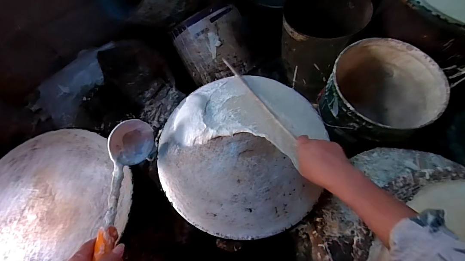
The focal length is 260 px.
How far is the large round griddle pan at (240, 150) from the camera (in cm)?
56.7
